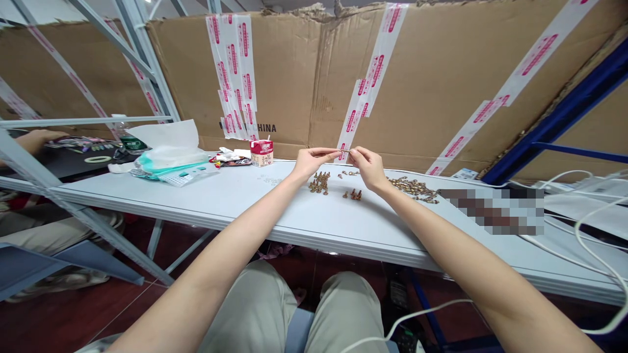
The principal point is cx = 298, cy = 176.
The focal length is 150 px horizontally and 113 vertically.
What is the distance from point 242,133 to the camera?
0.58m

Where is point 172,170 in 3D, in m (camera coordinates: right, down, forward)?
(-0.308, -0.019, 0.374)

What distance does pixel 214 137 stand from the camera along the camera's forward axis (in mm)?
609

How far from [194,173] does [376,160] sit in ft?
1.36

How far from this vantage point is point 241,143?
62.0 cm

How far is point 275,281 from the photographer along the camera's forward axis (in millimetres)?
447

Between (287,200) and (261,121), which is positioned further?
(261,121)

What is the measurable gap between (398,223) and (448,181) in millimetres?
358

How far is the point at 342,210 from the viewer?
315 millimetres

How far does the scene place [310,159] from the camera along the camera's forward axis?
298 mm

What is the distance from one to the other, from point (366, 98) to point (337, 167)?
275mm

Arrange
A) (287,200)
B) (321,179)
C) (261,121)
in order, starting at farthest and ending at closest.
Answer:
1. (261,121)
2. (321,179)
3. (287,200)

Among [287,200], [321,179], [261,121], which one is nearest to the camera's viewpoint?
[287,200]

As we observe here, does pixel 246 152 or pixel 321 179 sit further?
pixel 246 152

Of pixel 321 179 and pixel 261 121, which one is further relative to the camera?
pixel 261 121

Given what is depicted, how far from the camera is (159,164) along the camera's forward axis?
0.36m

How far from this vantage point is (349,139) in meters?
0.51

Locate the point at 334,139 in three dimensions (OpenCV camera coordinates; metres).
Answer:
(0.120, -0.166, 0.524)

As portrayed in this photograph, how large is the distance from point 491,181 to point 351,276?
1.953ft

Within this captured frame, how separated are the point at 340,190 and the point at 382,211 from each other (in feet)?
0.35

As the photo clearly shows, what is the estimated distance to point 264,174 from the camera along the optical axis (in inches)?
18.04

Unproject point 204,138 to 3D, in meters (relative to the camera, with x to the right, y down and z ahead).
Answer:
(-0.385, -0.204, 0.626)

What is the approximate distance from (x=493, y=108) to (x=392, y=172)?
1.029ft
